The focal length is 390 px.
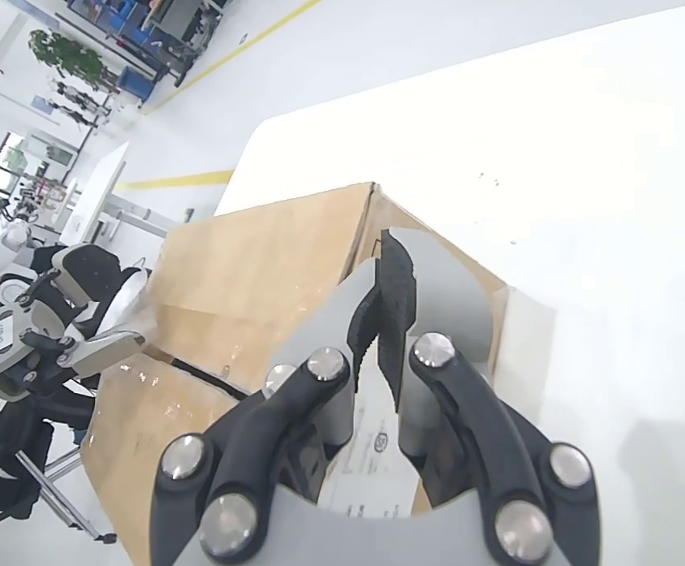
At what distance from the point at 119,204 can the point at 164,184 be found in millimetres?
1691

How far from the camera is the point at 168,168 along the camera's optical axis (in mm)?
3759

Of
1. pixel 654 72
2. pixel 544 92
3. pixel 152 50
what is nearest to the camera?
pixel 654 72

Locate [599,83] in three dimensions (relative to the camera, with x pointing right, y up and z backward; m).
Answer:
(0.211, 0.166, -0.284)

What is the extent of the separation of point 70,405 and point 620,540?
2309 millimetres

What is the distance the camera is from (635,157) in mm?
248

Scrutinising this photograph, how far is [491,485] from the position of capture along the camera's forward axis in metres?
0.062

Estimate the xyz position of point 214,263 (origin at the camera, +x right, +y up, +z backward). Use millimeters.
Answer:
(-97, 16, -307)

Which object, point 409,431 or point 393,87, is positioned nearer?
point 409,431

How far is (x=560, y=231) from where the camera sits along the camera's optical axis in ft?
0.907

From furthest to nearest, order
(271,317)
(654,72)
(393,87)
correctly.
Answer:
(393,87)
(654,72)
(271,317)

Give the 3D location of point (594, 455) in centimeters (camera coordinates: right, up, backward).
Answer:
(15.0, -10.5, -22.0)

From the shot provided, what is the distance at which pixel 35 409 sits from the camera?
1.858m

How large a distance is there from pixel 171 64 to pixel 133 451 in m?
5.747

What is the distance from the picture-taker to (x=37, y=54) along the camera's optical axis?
5.511 m

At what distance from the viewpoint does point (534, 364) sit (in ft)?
0.865

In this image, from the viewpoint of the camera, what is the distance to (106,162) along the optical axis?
7.045 feet

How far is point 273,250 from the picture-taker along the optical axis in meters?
0.245

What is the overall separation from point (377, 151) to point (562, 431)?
375 millimetres

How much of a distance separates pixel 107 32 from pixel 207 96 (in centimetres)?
288.5

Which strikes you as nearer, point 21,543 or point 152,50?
point 21,543

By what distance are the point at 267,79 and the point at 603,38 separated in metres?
2.875

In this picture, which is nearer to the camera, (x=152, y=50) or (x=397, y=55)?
(x=397, y=55)
